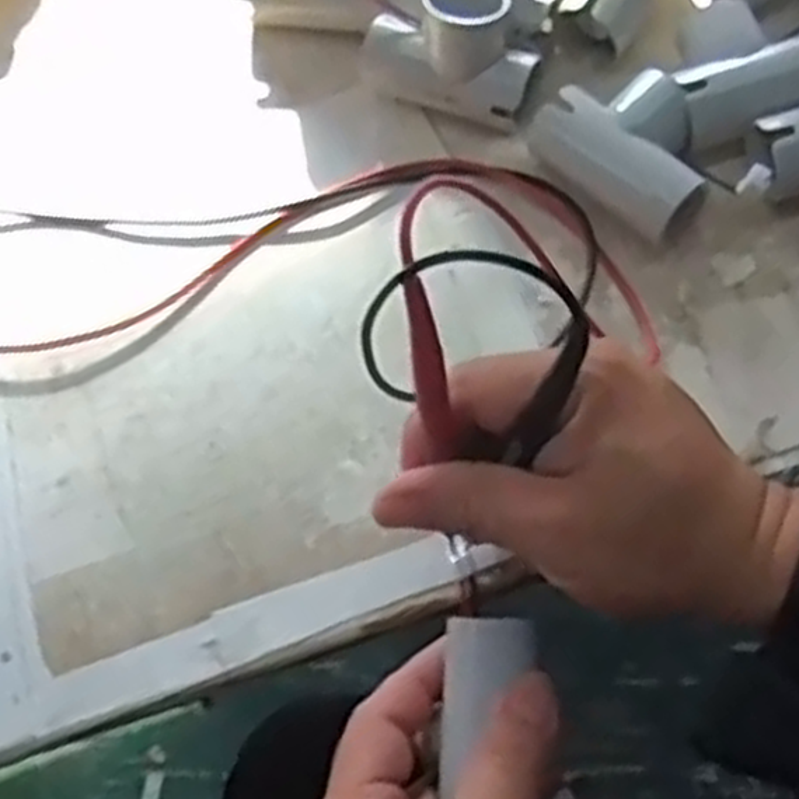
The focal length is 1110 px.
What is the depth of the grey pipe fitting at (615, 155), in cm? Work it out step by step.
Edge pixels: (544, 104), (693, 212)
Real size ≈ 7.8 cm
Size in pixels = √((693 − 544)² + (212 − 104)²) = 184 px
Depth = focal length × real size / size in pixels = 1110 × 7.8 / 184 = 47.1 cm
